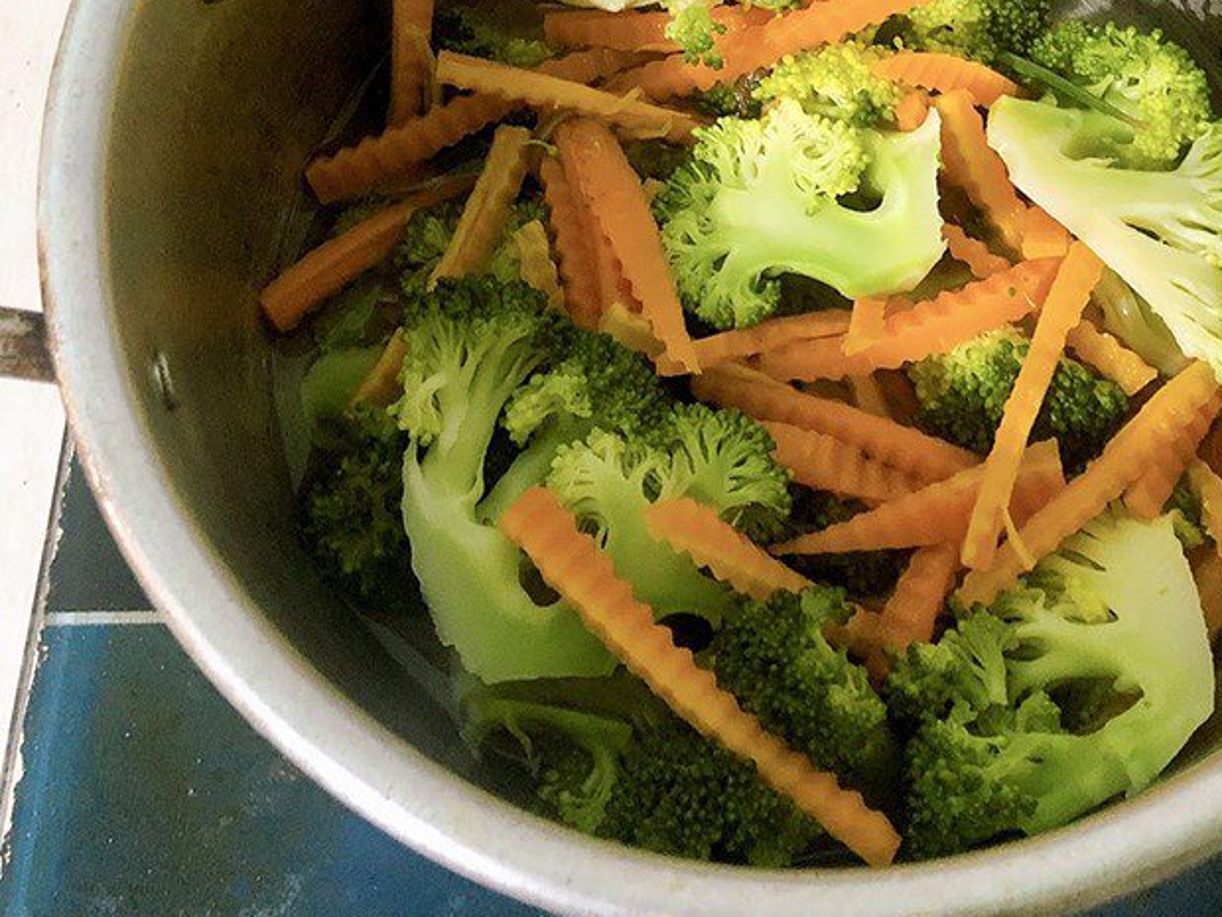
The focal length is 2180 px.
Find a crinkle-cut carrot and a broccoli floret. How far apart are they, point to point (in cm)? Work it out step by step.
Crinkle-cut carrot: at (684, 671), depth ~ 33.4 cm
Broccoli floret: at (1055, 691), depth ~ 36.0 cm
Difference across the image ~ 6.1 cm
Depth difference = 36.0 - 33.4 = 2.6 cm
Distance = sqrt(difference across the image**2 + depth difference**2) = sqrt(6.1**2 + 2.6**2) = 6.6 cm
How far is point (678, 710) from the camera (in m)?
0.34
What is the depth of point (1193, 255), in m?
0.38
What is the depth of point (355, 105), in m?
0.42
